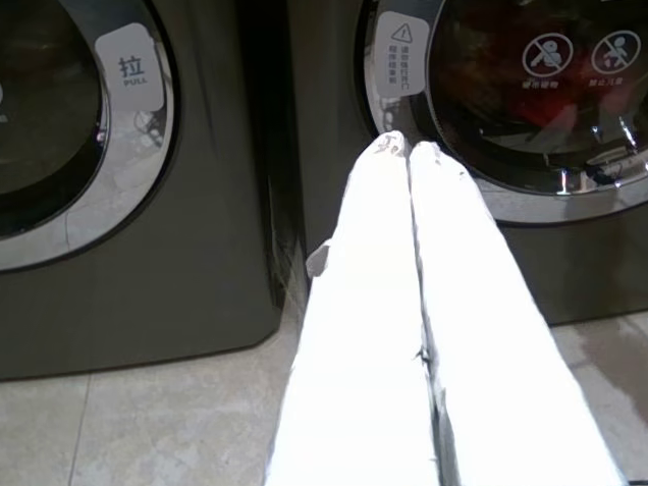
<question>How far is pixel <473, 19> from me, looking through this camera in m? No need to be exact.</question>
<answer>Roughly 0.65 m.</answer>
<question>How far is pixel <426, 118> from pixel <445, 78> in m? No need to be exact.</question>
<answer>Roughly 0.05 m.</answer>
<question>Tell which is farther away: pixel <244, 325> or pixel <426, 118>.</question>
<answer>Pixel <244, 325>.</answer>
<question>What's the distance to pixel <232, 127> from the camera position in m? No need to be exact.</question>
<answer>Roughly 0.77 m.</answer>
